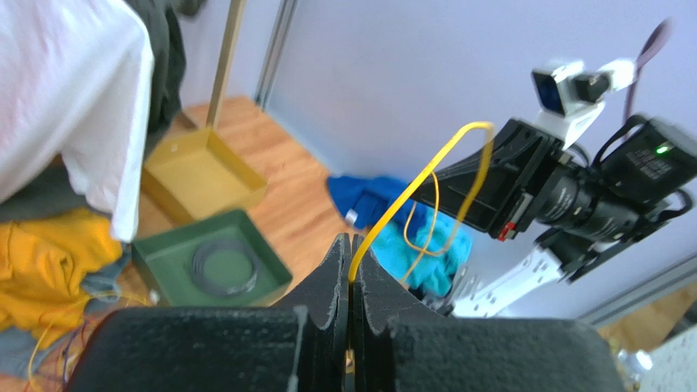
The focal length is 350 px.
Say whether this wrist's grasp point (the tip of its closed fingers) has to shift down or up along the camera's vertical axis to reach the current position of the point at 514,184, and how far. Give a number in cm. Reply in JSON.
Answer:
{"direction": "up", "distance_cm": 3.1}

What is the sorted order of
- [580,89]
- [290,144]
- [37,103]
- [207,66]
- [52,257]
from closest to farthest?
[580,89]
[37,103]
[52,257]
[207,66]
[290,144]

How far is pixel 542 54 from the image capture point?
2.095ft

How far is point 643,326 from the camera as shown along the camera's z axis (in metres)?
2.123

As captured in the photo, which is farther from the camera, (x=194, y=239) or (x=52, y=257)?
(x=194, y=239)

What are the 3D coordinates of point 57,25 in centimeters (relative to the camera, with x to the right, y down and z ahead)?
(-25.9, -15.2, 30.6)

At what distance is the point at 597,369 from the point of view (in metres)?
0.030

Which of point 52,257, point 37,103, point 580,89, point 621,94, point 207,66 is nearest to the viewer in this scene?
point 580,89

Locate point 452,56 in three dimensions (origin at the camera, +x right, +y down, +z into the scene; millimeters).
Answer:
(205, -296, 727)

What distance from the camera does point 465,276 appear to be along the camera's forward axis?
0.868 m

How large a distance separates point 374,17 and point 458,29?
198mm

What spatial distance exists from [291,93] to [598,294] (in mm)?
902

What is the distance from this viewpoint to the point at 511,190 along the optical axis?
0.303m

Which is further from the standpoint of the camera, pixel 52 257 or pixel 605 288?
pixel 605 288

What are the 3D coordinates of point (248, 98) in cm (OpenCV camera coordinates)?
(-30.4, -29.4, 102.3)

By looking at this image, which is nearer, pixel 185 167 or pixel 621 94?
pixel 621 94

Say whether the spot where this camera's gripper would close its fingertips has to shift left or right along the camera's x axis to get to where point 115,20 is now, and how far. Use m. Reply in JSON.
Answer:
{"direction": "left", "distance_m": 0.202}

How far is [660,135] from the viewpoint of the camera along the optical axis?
276mm

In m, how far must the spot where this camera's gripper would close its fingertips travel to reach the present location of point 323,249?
0.629

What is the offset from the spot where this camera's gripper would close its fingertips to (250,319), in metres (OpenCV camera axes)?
(-0.009, -0.008, -0.117)

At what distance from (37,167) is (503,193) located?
487 mm

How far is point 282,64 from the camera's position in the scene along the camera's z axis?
3.255 feet

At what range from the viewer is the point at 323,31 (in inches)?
34.59

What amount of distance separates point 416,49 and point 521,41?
0.696 ft

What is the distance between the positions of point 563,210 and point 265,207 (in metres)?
0.603

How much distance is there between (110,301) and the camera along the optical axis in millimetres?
475

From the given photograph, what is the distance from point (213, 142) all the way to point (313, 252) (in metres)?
0.340
